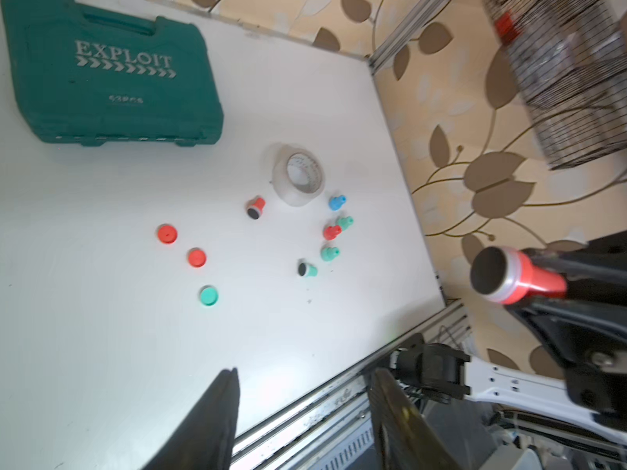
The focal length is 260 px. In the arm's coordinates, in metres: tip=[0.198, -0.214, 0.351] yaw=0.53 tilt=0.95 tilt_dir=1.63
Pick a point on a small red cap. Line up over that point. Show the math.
Small red cap: pixel (166, 232)
Going straight down, the gripper lands at: (174, 346)
Offset right in the image ~ -0.034 m
Offset up in the image ~ 0.150 m
Image right, in the arm's axes = (cos(yaw), sin(yaw)) = (cos(0.53), sin(0.53)) = (0.863, 0.506)
Image up, in the arm's axes = (-sin(yaw), cos(yaw)) = (-0.506, 0.863)
Move = offset right * image right + offset up * image up = -0.034 * (0.863, 0.506) + 0.150 * (-0.506, 0.863) = (-0.105, 0.112) m
New position = tip + move = (0.198, -0.214) + (-0.105, 0.112) = (0.093, -0.102) m
Length of the move = sqrt((-0.105)**2 + 0.112**2) = 0.154 m
Lined up before the move (within 0.02 m)? 0.154 >= 0.02, so no
